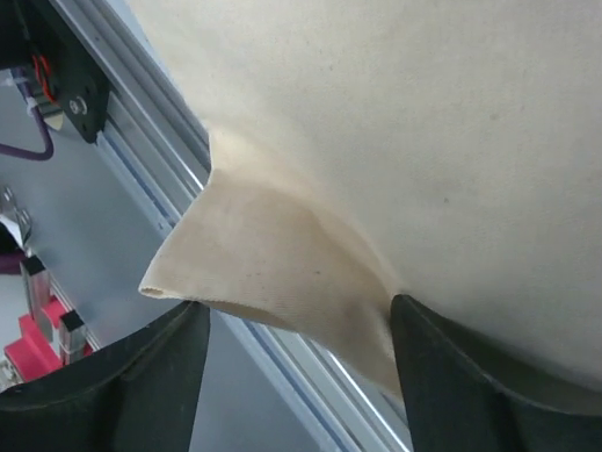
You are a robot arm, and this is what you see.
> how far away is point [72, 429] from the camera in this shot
Relative to the camera, point [72, 429] sits at a depth of 6 cm.
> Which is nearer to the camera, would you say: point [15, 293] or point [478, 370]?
Weighing point [15, 293] against point [478, 370] for camera distance, the nearer is point [478, 370].
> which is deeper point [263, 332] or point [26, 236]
Depth comparison of point [263, 332] and point [26, 236]: the farther is point [26, 236].
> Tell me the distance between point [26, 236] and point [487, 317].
The vector from point [26, 236] to point [487, 317] has a length of 73 cm.
